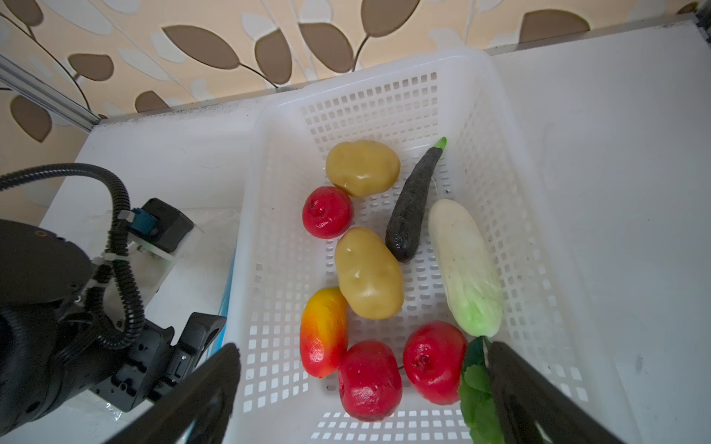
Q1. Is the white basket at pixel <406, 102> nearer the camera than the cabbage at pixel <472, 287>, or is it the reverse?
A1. cabbage

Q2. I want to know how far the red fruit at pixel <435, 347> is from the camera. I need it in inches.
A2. 8

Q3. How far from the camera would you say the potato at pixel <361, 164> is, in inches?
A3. 12

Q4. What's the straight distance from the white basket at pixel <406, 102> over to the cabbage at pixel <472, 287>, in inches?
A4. 8

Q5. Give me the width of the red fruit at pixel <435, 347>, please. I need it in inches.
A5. 2

